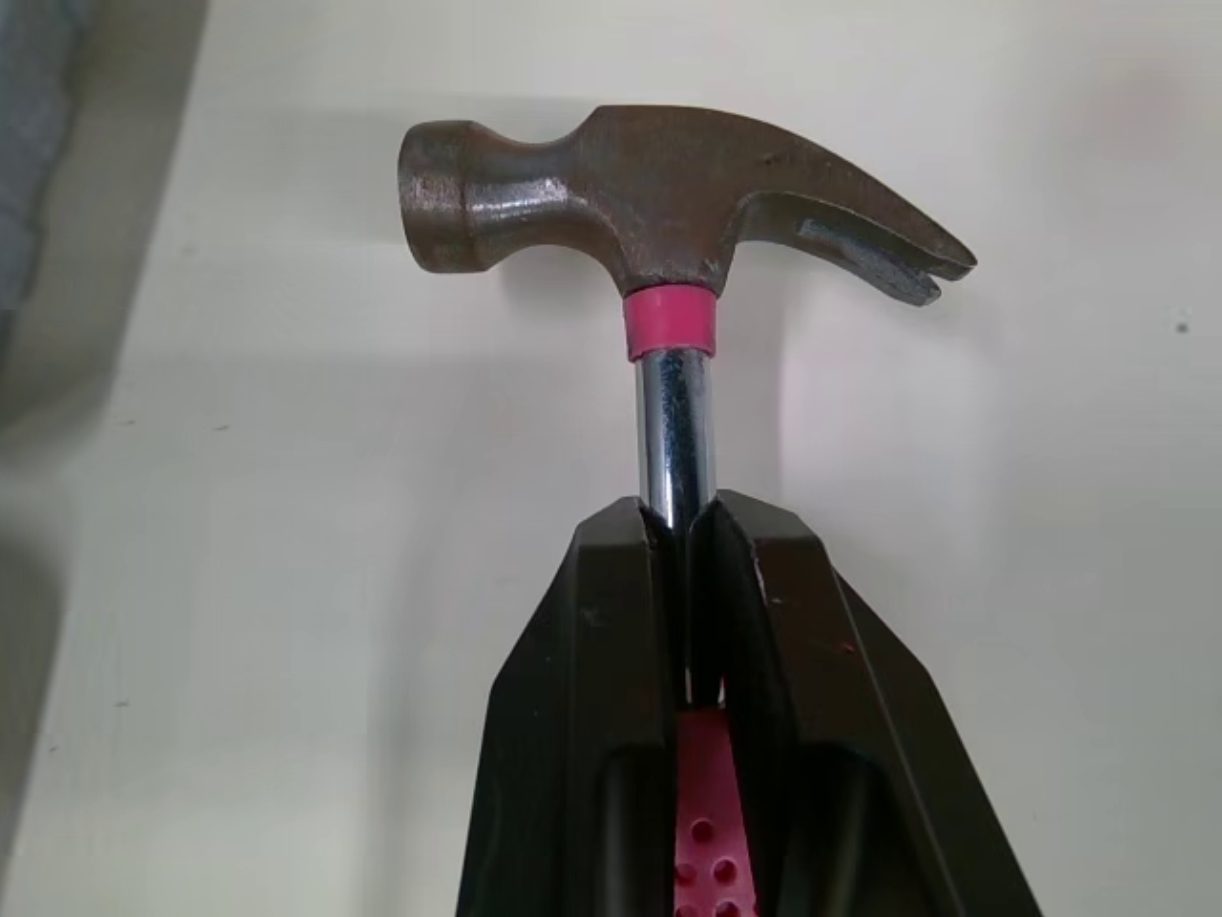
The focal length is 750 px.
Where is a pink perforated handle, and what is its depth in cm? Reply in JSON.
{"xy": [669, 316], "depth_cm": 10.0}
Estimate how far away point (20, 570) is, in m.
0.112
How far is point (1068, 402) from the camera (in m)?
0.121
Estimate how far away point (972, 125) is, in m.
0.129
